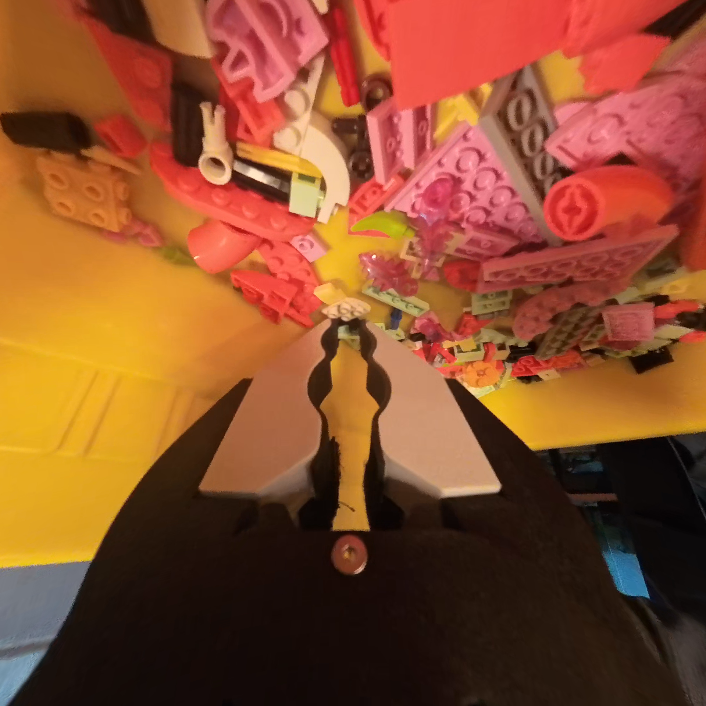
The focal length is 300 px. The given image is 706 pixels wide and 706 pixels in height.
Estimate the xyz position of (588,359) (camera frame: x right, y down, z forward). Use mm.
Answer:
(138, 4, 174)

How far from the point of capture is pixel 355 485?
0.153m

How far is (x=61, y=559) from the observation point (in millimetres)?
78

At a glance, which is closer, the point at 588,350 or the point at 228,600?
the point at 228,600

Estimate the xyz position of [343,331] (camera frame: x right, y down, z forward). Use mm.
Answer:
(-5, -11, 149)

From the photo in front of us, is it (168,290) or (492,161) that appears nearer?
(492,161)

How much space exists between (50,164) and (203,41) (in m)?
0.057

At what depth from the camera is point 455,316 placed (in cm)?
14.6

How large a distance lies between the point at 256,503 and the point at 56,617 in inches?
113.41

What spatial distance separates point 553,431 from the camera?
0.190m

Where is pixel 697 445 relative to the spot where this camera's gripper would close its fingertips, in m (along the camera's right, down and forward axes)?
(0.353, 0.110, 0.151)

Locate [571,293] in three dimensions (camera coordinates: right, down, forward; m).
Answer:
(0.088, -0.024, 0.120)

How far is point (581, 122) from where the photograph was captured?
68 millimetres

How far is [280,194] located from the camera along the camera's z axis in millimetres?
86

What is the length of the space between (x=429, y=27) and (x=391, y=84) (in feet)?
0.047

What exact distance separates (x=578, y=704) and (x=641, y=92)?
0.107 meters

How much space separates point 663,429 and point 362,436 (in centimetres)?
15.8

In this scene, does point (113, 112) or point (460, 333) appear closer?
point (113, 112)

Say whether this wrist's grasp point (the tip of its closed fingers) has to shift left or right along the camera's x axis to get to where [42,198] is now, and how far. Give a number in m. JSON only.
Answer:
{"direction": "left", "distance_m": 0.095}

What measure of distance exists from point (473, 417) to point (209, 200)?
93 millimetres

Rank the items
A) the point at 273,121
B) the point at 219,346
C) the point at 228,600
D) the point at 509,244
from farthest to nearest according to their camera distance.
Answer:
the point at 219,346 → the point at 509,244 → the point at 273,121 → the point at 228,600

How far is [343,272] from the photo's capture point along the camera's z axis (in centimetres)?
12.0

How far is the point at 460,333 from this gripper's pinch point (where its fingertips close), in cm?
5.6

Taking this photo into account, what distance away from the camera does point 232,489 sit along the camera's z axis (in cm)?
6.4

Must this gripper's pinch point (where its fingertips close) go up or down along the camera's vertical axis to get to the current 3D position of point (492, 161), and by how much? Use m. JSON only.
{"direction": "up", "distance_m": 0.036}

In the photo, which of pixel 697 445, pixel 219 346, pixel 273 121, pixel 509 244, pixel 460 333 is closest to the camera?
pixel 273 121

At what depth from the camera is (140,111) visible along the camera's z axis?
7.0 centimetres
